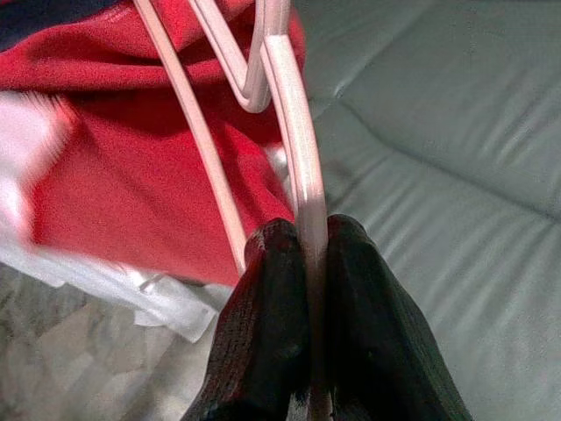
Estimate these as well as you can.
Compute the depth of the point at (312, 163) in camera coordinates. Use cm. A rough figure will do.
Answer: 8
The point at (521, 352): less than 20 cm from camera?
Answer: no
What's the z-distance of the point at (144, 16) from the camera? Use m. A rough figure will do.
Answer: 0.13
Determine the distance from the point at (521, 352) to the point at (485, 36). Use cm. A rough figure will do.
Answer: 43
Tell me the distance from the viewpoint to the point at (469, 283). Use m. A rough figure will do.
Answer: 0.36
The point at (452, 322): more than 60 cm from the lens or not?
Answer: no
